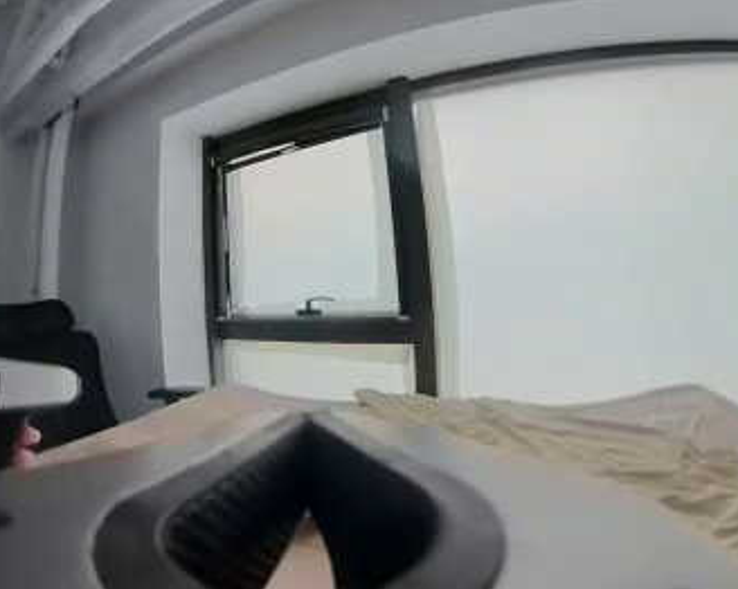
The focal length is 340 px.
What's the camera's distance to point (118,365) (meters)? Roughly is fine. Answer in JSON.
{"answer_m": 1.2}
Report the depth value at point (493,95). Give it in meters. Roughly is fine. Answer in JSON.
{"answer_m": 1.1}
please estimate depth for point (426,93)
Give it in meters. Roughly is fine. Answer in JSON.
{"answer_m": 1.1}
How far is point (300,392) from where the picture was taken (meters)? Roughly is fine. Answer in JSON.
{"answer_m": 1.4}
